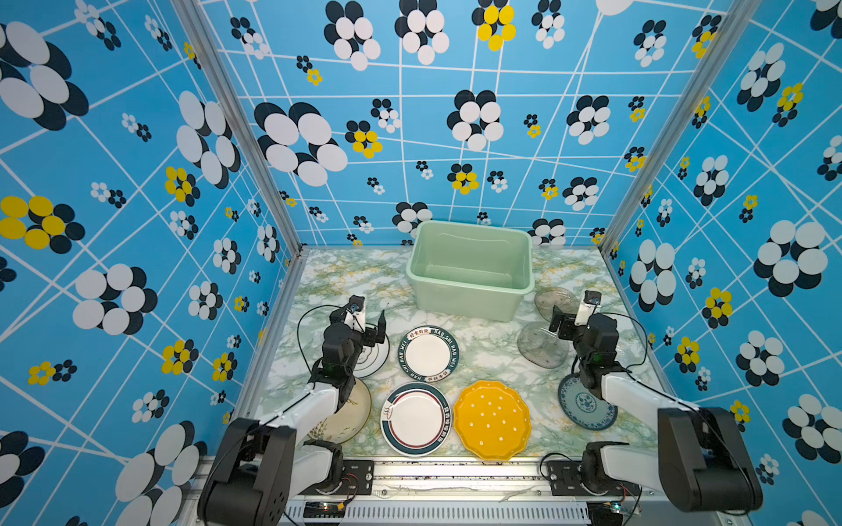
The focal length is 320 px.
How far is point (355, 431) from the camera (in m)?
0.81
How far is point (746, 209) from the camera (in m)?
0.71
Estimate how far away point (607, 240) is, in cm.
120.7
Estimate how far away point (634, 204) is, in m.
1.07
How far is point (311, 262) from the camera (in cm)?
119.1
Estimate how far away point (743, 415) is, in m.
0.72
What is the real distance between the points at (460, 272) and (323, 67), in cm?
71.5
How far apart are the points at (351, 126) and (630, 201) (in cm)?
91.5
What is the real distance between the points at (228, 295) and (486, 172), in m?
0.84
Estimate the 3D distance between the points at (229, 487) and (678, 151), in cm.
123.9
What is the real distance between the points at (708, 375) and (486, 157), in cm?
82.9
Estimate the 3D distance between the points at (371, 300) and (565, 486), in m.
0.73
